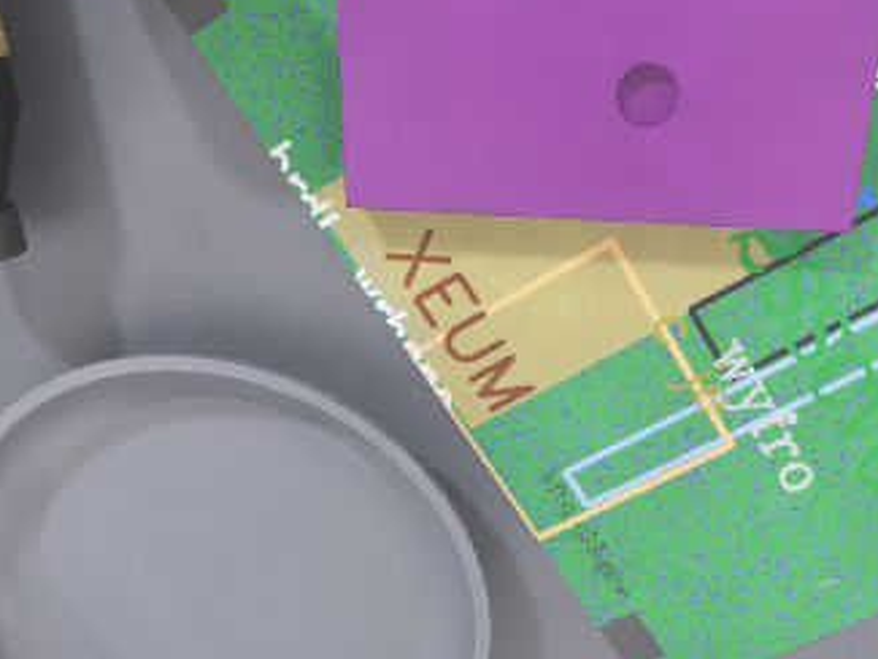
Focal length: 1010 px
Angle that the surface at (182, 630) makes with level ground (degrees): 0
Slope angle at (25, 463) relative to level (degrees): 38
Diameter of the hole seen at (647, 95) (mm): 16
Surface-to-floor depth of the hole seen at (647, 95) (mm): 5
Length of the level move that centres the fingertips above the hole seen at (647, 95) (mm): 51
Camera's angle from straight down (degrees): 23
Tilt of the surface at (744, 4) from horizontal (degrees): 0
